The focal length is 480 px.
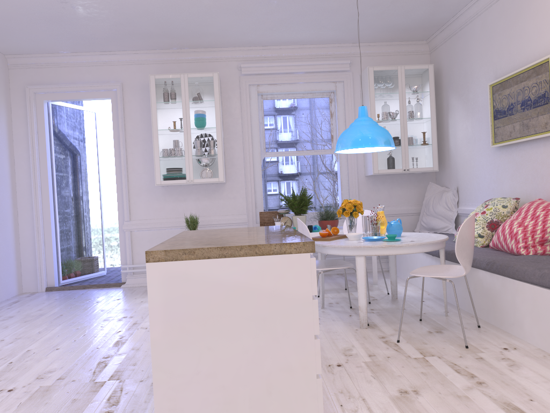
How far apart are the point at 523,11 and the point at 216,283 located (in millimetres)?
3885

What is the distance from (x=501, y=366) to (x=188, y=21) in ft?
14.2

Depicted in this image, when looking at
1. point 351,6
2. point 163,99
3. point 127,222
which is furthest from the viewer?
point 127,222

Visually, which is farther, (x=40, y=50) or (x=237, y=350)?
(x=40, y=50)

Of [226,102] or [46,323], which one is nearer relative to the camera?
[46,323]

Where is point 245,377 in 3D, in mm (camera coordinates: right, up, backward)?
(-114, -664, -1850)

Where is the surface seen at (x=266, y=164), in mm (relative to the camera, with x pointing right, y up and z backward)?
(-176, 826, -9446)

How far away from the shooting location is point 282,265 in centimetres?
185

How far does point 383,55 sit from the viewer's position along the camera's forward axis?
6.18 metres

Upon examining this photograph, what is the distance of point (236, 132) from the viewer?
608 cm

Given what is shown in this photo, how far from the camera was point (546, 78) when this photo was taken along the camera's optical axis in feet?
12.5

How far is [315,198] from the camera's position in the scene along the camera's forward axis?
375 inches

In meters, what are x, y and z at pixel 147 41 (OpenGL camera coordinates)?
(-1.49, 1.94, -5.59)

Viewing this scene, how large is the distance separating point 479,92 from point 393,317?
8.72ft

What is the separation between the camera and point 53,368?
3060 mm

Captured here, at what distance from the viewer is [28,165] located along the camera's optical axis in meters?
5.92

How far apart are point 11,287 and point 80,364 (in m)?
3.18

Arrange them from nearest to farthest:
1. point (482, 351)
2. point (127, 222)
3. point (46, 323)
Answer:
point (482, 351) < point (46, 323) < point (127, 222)

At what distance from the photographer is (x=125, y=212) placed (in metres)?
5.99

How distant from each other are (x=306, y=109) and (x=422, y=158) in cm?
161

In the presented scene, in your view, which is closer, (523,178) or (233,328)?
(233,328)

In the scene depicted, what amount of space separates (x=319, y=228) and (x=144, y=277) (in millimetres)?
2378

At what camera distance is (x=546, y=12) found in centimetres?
385
